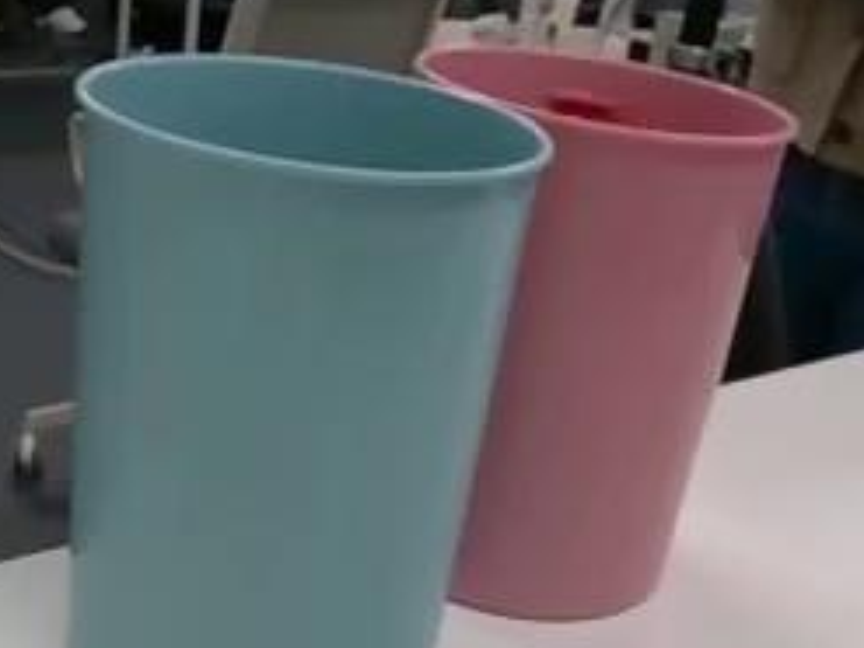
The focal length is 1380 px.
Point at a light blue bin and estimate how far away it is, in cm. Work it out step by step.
Pixel: (278, 425)
Edge pixels: (79, 404), (485, 412)
Span in pixels = sqrt((485 - 79)^2 + (412 - 404)^2) = 406 px
True span: about 13.3 cm
Depth = focal length * true span / span in pixels = 1380 * 13.3 / 406 = 45.2 cm
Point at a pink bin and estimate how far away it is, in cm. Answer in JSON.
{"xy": [596, 359], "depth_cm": 53.1}
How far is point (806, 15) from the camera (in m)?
1.42
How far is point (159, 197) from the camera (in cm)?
38.7
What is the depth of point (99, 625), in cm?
47.4
